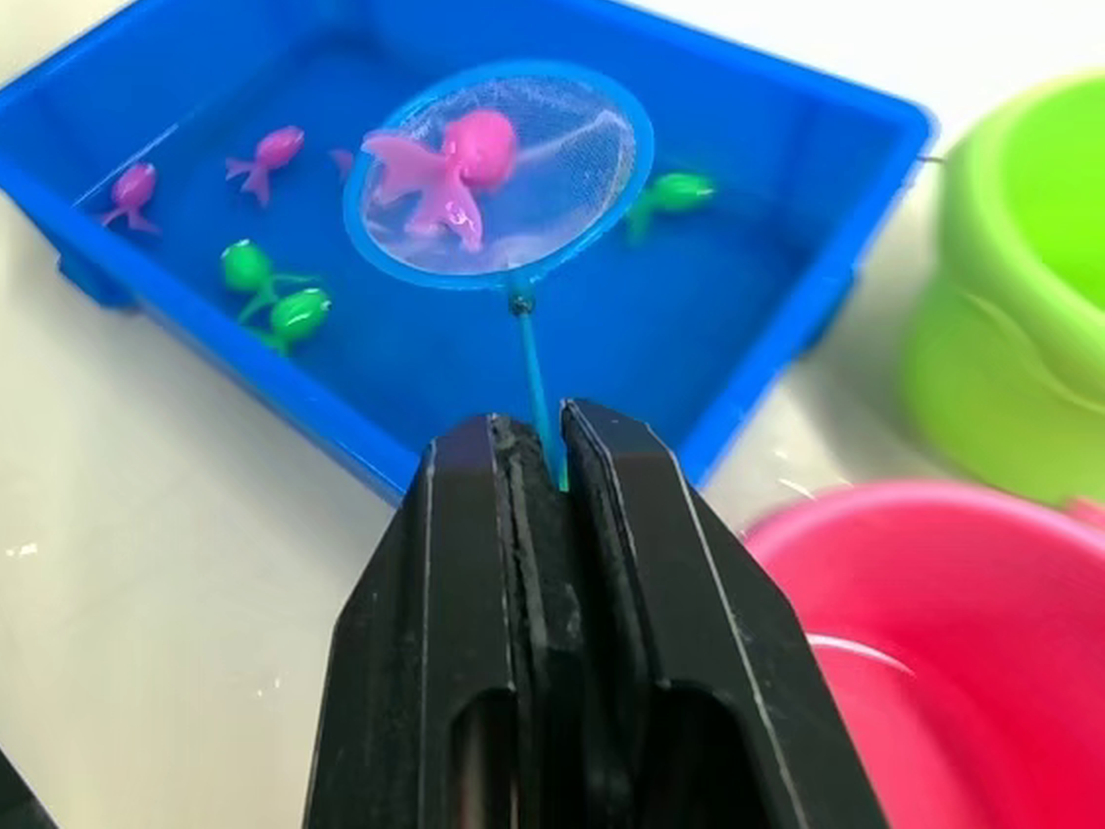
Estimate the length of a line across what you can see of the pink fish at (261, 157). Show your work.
Actual span ≈ 3.3 cm
Opposite edges: (241, 190), (278, 130)
Span in pixels = √((278 - 241)² + (190 - 130)²) = 70 px
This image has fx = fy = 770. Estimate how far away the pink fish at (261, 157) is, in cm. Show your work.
Depth = focal length × actual span / span in pixels = 770 × 3.3 / 70 = 36.3 cm
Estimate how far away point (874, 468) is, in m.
0.25
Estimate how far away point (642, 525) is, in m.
0.06
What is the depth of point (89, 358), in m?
0.32
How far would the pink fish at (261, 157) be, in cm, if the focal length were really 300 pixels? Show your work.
Depth = focal length × actual span / span in pixels = 300 × 3.3 / 70 = 14.1 cm
